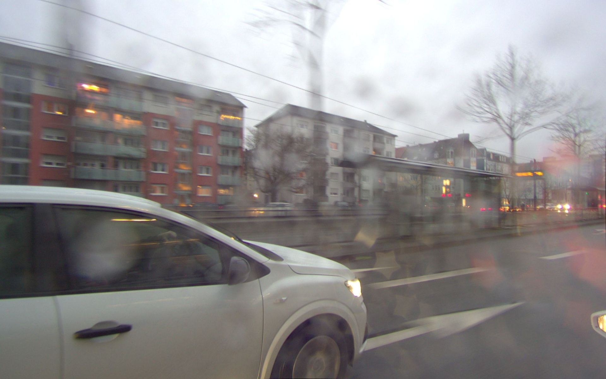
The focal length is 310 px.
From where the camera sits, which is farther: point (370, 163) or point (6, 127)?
point (6, 127)

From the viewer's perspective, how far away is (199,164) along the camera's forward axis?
41663 millimetres

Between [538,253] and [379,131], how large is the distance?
57382 millimetres

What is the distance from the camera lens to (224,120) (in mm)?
43118

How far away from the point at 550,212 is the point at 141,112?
40272 millimetres

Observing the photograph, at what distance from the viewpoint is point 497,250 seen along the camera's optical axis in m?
8.76

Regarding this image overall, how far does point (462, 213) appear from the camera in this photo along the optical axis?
1242 cm

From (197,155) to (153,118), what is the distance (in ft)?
22.0

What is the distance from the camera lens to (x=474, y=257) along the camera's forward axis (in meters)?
7.33

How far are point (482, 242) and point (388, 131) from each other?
5733 centimetres

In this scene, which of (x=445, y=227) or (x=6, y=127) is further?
(x=6, y=127)

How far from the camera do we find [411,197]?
437 inches

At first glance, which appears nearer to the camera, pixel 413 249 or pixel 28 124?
pixel 413 249

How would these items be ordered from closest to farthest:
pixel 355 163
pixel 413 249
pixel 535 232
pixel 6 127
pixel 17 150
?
pixel 413 249 < pixel 355 163 < pixel 535 232 < pixel 6 127 < pixel 17 150

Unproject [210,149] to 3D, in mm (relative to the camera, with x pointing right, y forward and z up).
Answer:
(-12780, 42106, 5518)

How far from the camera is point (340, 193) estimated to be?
5668cm

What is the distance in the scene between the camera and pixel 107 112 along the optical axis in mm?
34971

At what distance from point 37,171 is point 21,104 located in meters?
6.43

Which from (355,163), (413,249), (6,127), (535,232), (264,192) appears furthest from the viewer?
(264,192)

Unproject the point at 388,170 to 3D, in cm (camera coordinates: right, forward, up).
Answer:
(257, 961, 63)

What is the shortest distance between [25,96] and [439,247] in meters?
43.5

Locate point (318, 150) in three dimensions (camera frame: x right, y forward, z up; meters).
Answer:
(0.37, 8.76, 1.13)

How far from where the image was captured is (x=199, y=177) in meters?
41.1
